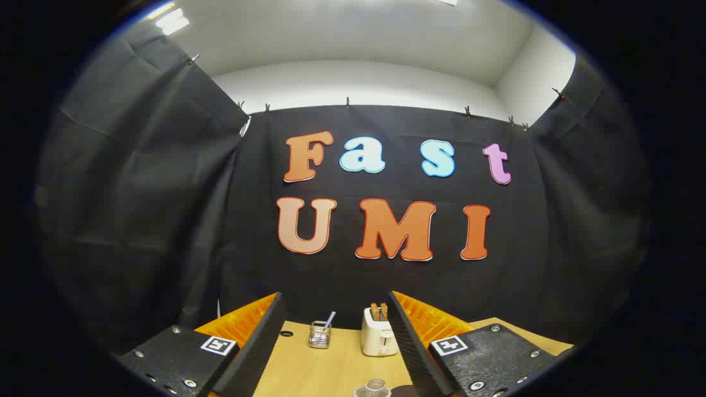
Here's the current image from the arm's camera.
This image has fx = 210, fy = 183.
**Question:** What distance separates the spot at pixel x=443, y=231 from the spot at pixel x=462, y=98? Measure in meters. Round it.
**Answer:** 1.50 meters.

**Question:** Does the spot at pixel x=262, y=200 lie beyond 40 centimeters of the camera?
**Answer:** Yes.

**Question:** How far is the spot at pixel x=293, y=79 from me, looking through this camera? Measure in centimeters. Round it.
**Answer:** 165 centimeters.

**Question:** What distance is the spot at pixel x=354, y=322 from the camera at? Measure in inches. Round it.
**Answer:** 31 inches.

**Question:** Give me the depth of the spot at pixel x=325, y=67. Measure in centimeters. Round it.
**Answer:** 170 centimeters.

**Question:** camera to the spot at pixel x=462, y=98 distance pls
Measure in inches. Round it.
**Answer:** 59 inches.

